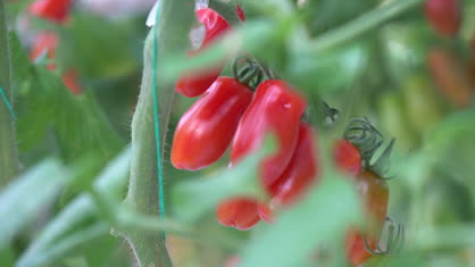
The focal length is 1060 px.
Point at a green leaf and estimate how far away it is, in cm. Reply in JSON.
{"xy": [219, 186], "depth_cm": 47.1}
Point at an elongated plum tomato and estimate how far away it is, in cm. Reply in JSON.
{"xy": [273, 121], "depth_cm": 69.5}
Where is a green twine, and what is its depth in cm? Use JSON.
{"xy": [156, 111], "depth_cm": 70.6}
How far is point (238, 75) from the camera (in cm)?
77.8
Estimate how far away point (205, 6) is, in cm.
76.6
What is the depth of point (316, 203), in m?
0.455
